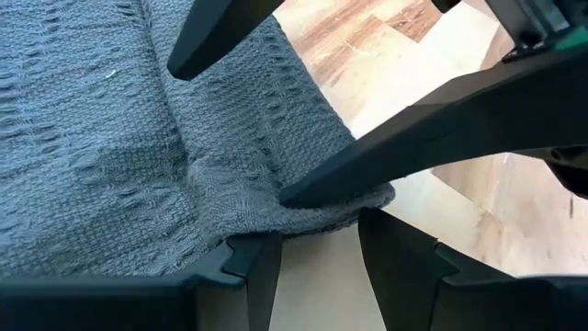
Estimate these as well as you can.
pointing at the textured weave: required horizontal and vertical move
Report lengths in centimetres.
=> left: 6.7 cm, up: 1.8 cm
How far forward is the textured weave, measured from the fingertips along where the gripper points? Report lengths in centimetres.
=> 1.4 cm
